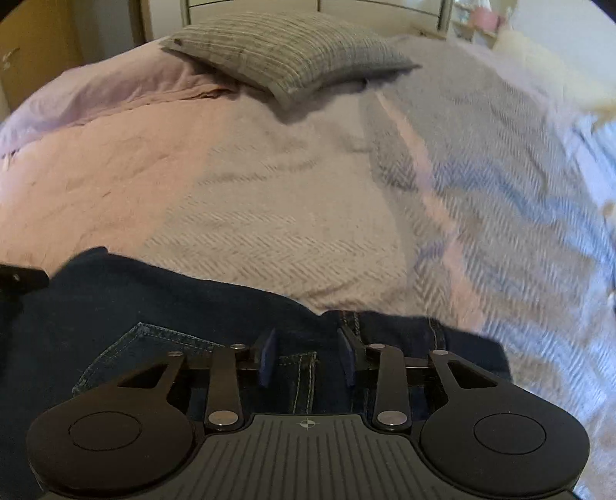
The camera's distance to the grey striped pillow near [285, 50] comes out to 0.312 m.
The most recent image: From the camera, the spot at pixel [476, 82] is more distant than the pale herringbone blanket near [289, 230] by 0.190 m.
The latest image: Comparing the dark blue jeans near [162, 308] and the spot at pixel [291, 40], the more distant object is the spot at pixel [291, 40].
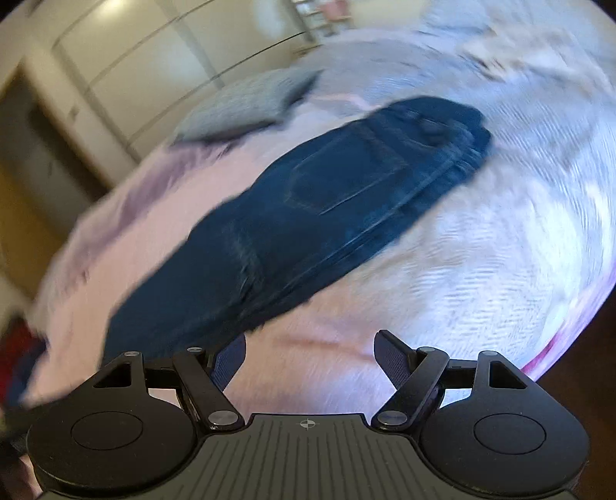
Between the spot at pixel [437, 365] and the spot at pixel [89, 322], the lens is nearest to the spot at pixel [437, 365].
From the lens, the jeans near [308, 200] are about 0.325 m away.
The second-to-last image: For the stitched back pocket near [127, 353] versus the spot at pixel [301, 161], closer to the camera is the stitched back pocket near [127, 353].
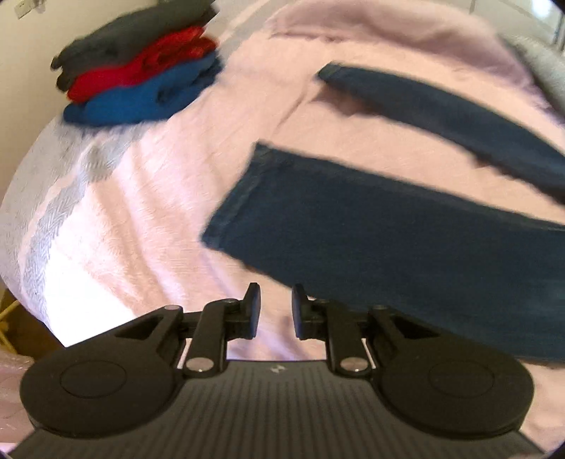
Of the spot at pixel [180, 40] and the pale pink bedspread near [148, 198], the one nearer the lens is the pale pink bedspread near [148, 198].
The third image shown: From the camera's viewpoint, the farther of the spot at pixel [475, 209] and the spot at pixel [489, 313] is the spot at pixel [475, 209].
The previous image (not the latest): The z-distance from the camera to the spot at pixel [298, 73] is 0.706 m.
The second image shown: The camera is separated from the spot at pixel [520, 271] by 0.173 m.
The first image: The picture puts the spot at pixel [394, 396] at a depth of 0.065 m.
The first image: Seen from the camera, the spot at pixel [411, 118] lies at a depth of 0.339 m.
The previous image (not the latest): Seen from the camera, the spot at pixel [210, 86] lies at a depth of 1.611 m.
